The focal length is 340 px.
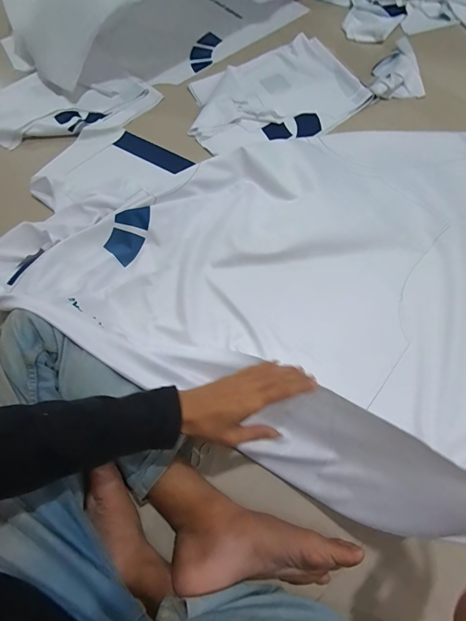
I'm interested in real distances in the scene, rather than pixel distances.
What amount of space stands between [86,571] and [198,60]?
1080 mm

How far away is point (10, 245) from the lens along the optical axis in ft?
1.996

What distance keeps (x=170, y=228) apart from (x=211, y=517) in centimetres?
47.9

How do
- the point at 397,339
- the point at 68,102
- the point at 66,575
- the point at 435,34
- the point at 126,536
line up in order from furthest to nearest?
the point at 435,34 > the point at 68,102 > the point at 397,339 > the point at 126,536 > the point at 66,575

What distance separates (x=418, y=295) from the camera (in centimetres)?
59.7

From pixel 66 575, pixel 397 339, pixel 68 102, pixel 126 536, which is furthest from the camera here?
pixel 68 102

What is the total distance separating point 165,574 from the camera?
1.368ft

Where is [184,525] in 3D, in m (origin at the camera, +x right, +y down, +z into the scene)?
(-0.063, 0.279, 0.437)

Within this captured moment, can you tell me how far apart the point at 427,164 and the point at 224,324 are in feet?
1.836

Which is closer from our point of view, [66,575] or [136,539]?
[66,575]

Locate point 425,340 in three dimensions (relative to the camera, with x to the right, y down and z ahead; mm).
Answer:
(322, 50, 562)

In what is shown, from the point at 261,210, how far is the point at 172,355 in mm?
327

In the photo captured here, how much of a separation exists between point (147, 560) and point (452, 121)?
1041 mm

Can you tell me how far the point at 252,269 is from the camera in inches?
24.46

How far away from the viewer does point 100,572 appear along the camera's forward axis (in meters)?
0.373

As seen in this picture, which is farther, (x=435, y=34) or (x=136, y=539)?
(x=435, y=34)

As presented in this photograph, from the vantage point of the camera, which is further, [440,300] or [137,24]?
[137,24]

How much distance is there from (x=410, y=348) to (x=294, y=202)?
0.343 metres

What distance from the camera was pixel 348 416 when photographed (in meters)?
0.423

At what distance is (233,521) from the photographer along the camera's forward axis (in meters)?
0.427

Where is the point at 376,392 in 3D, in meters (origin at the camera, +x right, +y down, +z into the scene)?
(0.228, 0.130, 0.537)

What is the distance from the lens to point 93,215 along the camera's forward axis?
0.653 metres

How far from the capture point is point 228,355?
0.525 meters
